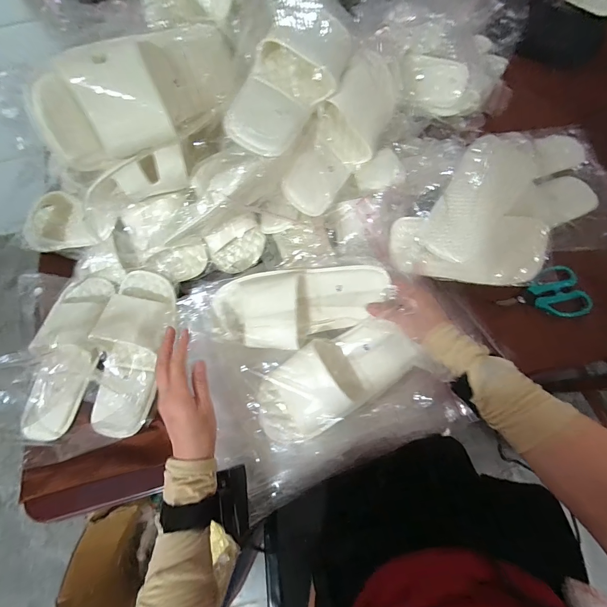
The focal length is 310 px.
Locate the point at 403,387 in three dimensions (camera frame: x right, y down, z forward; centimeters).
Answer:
(13.8, 11.6, 42.2)

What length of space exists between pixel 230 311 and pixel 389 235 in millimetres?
274

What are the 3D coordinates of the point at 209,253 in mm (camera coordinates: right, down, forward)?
(-170, -89, 556)

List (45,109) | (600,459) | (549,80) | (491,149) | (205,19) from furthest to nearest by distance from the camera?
(549,80) > (491,149) > (205,19) > (45,109) > (600,459)

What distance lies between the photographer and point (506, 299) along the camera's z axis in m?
0.507

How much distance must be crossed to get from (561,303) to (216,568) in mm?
1065

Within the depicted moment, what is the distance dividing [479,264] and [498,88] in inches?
15.65

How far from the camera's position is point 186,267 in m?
0.531

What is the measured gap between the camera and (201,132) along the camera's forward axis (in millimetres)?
450

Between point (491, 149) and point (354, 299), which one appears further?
point (491, 149)

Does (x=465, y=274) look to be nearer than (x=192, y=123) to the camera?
No

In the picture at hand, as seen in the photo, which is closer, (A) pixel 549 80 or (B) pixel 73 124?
(B) pixel 73 124

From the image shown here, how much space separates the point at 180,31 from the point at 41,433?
60.5 centimetres

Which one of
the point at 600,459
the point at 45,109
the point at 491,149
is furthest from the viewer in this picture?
the point at 491,149

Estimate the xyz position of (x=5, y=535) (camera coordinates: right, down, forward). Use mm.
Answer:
(-1021, 796, 1055)

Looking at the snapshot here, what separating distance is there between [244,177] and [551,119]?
32.76 inches

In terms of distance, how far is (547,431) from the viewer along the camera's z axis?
305mm

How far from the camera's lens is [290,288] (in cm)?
44.8

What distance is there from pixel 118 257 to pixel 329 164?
15.14 inches

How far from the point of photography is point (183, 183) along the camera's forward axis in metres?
0.469

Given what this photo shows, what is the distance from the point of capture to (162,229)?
48.9cm

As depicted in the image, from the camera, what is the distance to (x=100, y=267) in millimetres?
545

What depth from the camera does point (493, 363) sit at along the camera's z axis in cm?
34.6
